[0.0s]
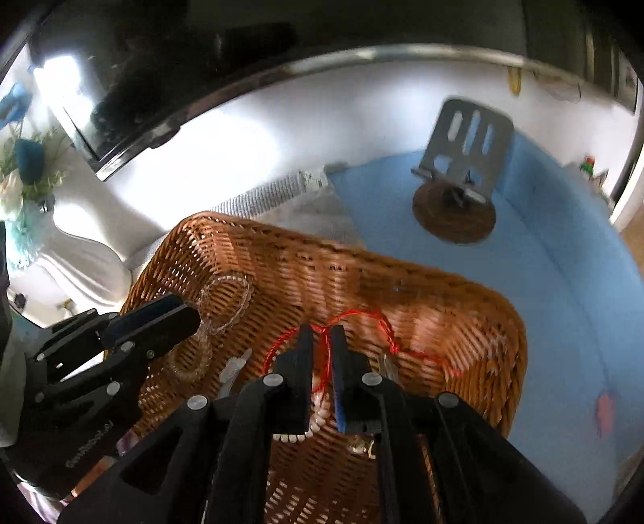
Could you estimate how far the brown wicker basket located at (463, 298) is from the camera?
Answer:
11.8 cm
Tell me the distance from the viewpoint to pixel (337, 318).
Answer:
18.0 cm
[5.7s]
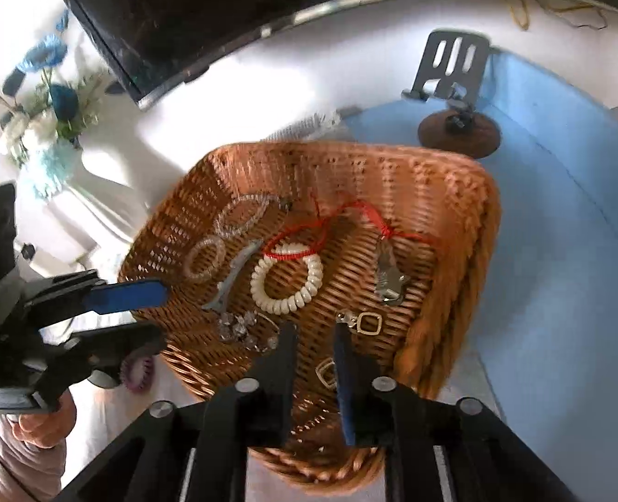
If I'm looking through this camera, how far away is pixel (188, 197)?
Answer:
28.2 cm
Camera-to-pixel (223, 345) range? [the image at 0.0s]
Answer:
18.2 cm
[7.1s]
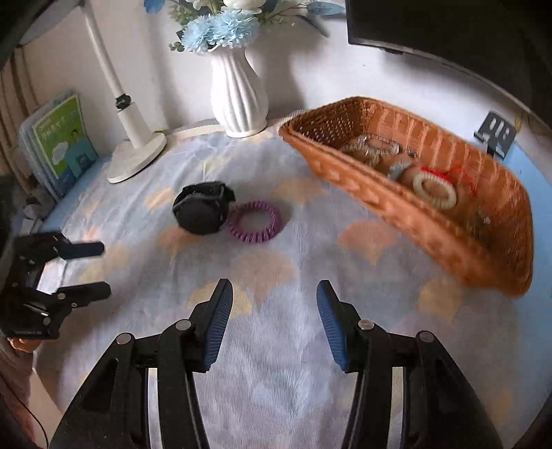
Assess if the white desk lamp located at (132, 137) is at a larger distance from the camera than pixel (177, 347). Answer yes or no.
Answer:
yes
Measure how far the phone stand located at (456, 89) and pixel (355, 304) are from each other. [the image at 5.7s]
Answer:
20.9 cm
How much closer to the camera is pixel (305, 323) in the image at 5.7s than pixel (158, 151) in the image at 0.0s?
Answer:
3.1 cm
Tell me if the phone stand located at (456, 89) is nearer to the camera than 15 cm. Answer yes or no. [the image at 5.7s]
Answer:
no
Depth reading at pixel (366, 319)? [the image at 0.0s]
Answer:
16.8 cm
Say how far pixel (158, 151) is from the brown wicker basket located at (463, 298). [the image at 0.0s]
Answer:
31.2 cm
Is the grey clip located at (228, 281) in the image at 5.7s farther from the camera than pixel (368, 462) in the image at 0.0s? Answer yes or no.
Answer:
yes
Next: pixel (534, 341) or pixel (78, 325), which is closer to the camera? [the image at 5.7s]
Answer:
pixel (534, 341)
